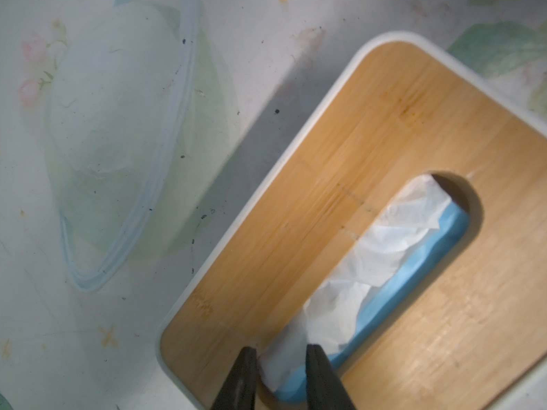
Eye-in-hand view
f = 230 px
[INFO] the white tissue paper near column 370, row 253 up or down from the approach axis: up
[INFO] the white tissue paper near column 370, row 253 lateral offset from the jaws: right 4 cm
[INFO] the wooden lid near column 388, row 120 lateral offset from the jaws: right 4 cm
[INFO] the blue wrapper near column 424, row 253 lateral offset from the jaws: right 6 cm
